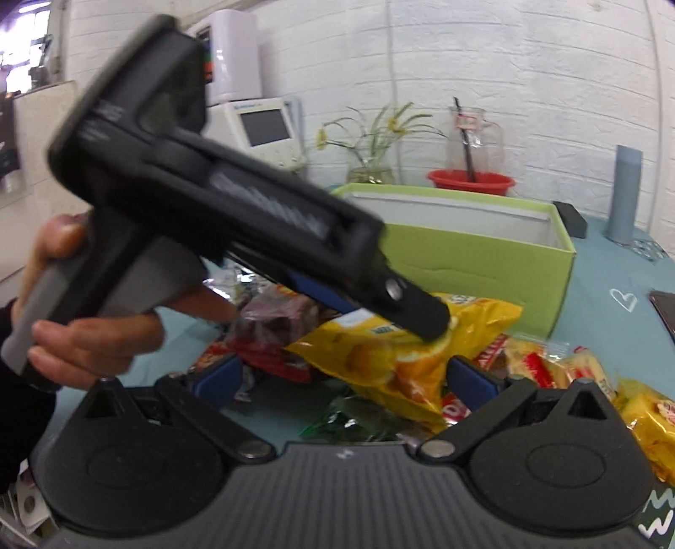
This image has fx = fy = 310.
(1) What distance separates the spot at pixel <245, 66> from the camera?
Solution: 26.6 inches
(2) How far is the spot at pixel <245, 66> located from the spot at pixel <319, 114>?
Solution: 10.2 inches
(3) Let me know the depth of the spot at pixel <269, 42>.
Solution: 29.2 inches
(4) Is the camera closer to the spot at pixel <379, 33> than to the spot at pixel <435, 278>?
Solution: no
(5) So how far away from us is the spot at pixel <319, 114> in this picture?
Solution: 31.3 inches
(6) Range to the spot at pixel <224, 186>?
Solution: 2.9 inches
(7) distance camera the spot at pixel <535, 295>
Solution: 8.5 inches
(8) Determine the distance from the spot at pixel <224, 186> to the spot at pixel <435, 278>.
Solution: 8.5 inches
